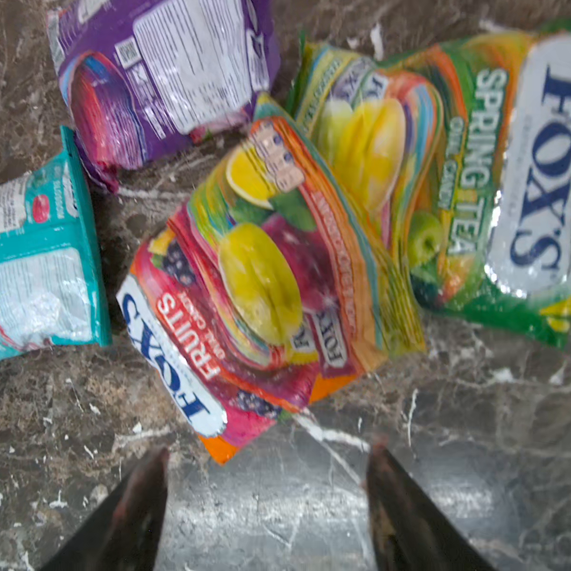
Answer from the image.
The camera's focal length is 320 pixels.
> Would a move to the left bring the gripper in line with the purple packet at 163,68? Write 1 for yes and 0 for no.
1
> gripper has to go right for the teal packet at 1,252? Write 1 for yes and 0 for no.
0
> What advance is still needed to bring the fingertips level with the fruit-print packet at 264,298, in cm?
6.3 centimetres.
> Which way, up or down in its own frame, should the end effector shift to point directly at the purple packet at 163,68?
Up.
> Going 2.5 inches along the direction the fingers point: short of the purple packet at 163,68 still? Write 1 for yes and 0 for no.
1
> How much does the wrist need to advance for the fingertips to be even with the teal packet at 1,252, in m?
0.127 metres.
